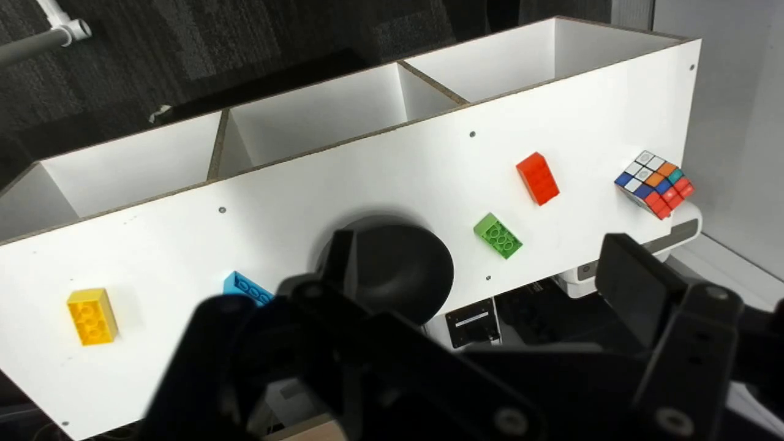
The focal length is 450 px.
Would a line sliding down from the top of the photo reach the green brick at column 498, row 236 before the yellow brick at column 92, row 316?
Yes
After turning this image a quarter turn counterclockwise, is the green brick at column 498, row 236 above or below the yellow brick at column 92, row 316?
Above
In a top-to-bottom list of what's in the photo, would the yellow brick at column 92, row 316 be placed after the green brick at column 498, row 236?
Yes
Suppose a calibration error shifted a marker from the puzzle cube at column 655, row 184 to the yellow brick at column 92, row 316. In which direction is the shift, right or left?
Left
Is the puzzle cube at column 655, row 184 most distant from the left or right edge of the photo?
Left
